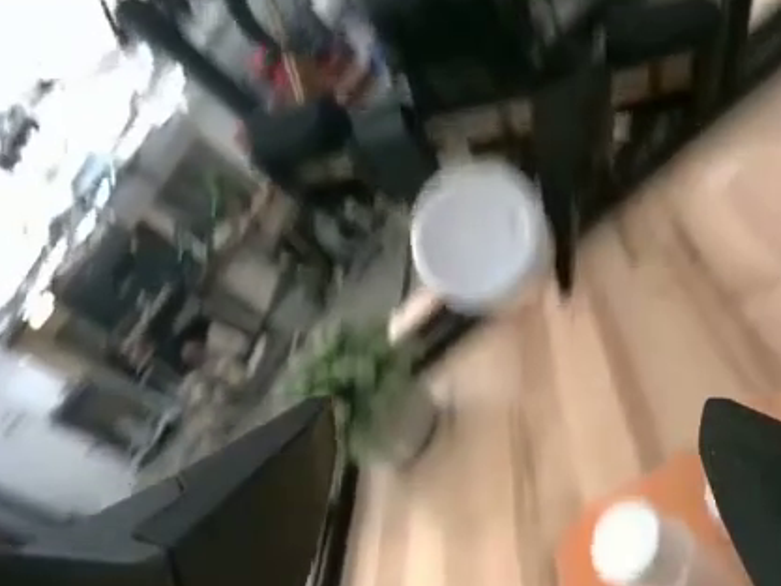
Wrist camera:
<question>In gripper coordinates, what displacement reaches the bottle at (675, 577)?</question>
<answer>right by 3.0 inches, then down by 5.1 inches, then forward by 4.0 inches</answer>
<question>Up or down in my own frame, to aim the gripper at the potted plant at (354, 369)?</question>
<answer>down</answer>
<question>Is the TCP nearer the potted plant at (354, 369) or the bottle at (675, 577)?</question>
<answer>bottle</answer>
